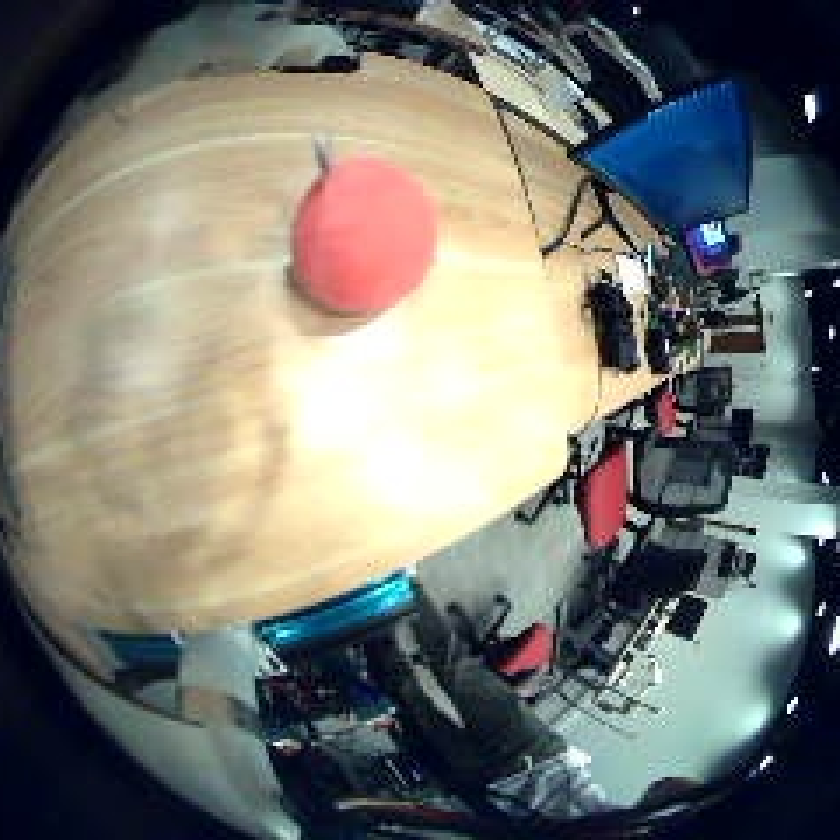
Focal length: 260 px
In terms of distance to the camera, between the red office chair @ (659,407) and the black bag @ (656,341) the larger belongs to the red office chair.
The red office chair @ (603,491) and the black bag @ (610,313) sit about eighty-five centimetres from each other.
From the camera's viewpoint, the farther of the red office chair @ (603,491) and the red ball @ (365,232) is the red office chair.
